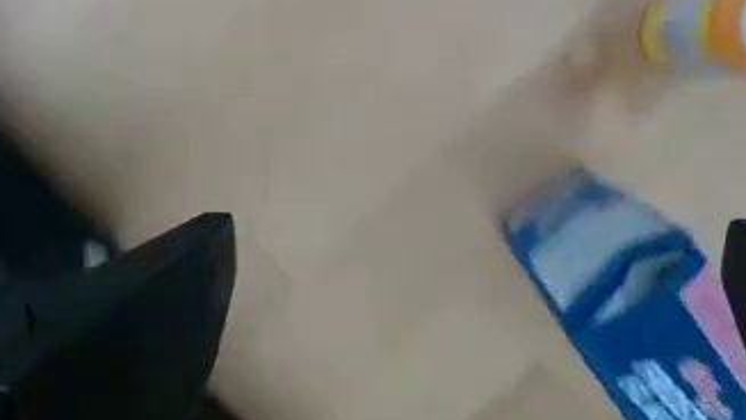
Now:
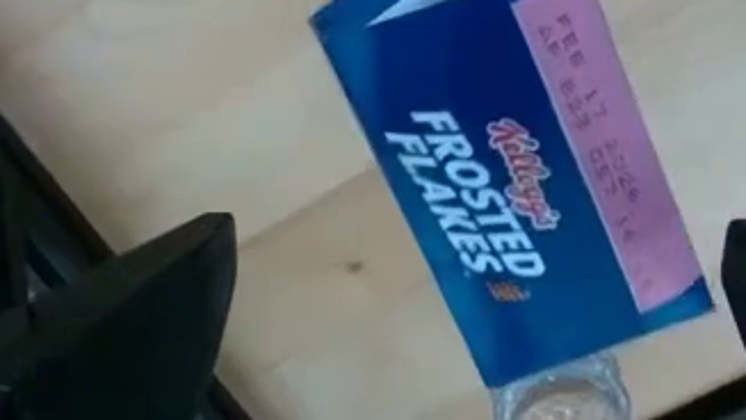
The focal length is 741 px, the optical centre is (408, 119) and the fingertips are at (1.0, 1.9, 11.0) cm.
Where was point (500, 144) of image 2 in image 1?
[689, 375]
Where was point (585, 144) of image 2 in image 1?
[736, 366]
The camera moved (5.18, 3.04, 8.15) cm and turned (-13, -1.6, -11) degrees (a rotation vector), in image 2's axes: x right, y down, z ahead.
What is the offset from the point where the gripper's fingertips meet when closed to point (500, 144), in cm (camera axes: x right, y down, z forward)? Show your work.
Match in image 1: (689, 375)
Lens distortion: small
With the camera's turn undone = (689, 375) rotated by (13, 1.6, 11) degrees = (660, 248)
Disparity in x = 660 - 500 = 160 px
Pixels from centre = 660 - 408 = 252 px
Depth = (focal length · move right - pixels from centre · move ahead) / disparity = (741 · 5.18 - 252 · 8.15) / 160 = (3838.38 - 2053.8) / 160 = 1784.58 / 160 = 11.2 cm
Right of the camera = (x - centre x) · depth / focal length = (500 - 408) · 11.2 / 741 = 1.4 cm
Down from the camera = (y - centre y) · depth / focal length = (144 - 119) · 11.2 / 741 = 0.4 cm
Offset = (right, down, depth) - fingertips = (1.4, 0.4, 11.2) - (1.0, 1.9, 11.0) = (0.4, -1.5, 0.2) cm
Would closing now pinch that exact spot? maybe
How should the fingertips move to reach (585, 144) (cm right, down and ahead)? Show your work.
Match in image 1: (736, 366)
Lens distortion: small
With the camera's turn undone = (736, 366) rotated by (13, 1.6, 11) degrees = (706, 249)
Disparity in x = 706 - 585 = 121 px
Pixels from centre = 706 - 408 = 298 px
Depth = (focal length · move right - pixels from centre · move ahead) / disparity = (741 · 5.18 - 298 · 8.15) / 121 = (3838.38 - 2428.7) / 121 = 1409.68 / 121 = 11.7 cm
Right of the camera = (x - centre x) · depth / focal length = (585 - 408) · 11.7 / 741 = 2.8 cm
Down from the camera = (y - centre y) · depth / focal length = (144 - 119) · 11.7 / 741 = 0.4 cm
Offset = (right, down, depth) - fingertips = (2.8, 0.4, 11.7) - (1.0, 1.9, 11.0) = (1.8, -1.5, 0.7) cm
Would closing now pinch that exact spot? maybe
